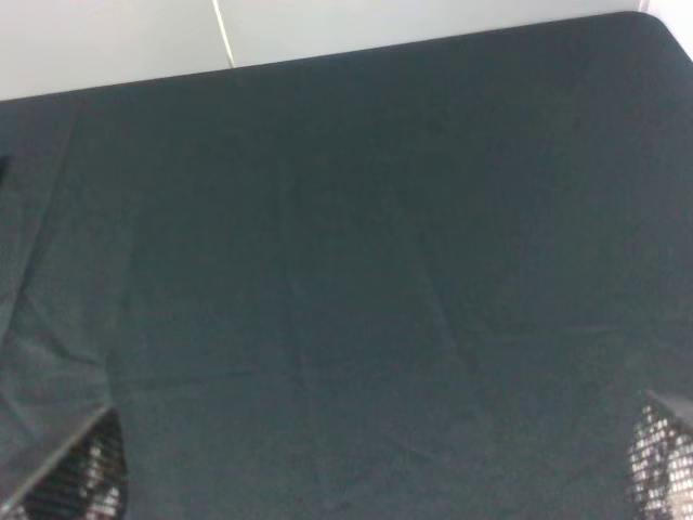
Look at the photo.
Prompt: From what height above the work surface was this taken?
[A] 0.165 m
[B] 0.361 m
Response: B

